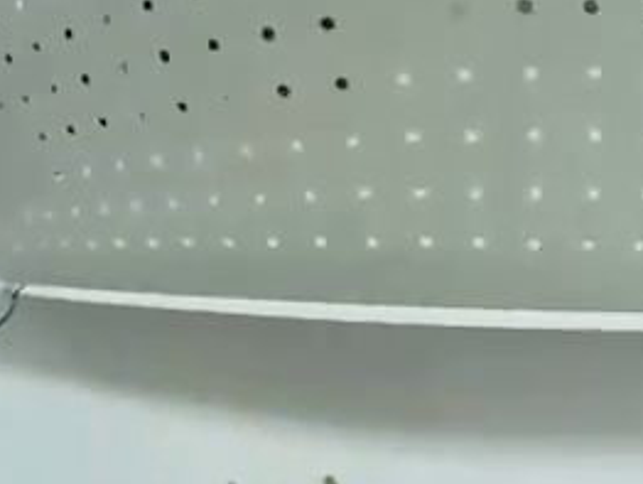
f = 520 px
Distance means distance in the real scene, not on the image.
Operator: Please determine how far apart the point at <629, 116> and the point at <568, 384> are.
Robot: approx. 0.12m
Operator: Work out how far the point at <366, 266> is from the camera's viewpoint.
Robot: approx. 0.26m
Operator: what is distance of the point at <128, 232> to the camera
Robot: approx. 0.29m
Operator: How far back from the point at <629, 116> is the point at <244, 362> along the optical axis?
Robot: approx. 0.09m
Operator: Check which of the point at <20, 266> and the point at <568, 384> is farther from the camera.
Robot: the point at <20, 266>
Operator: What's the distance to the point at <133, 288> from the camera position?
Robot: approx. 0.32m
